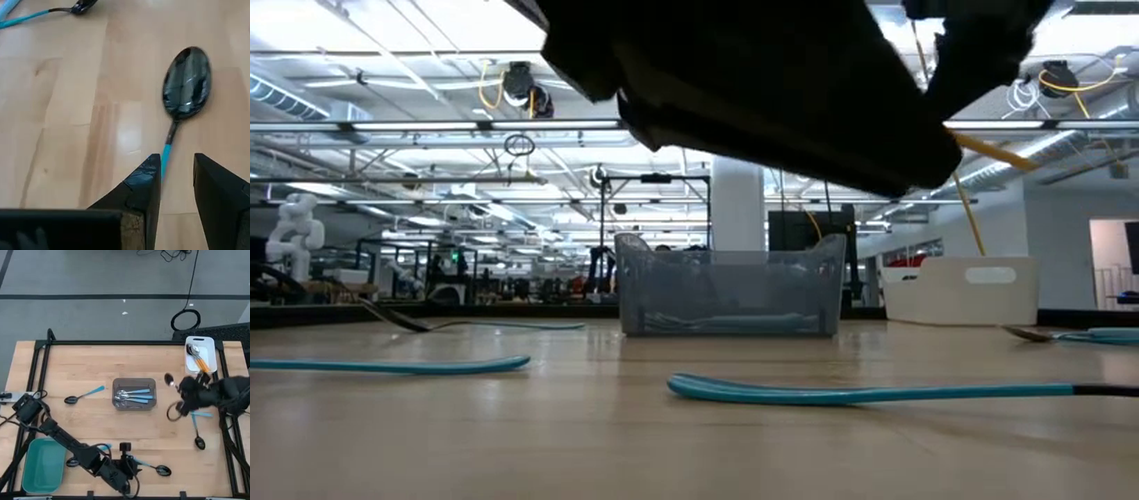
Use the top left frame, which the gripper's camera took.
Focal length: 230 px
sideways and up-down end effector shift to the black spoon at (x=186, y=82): right by 1.6 centimetres; up by 2.7 centimetres
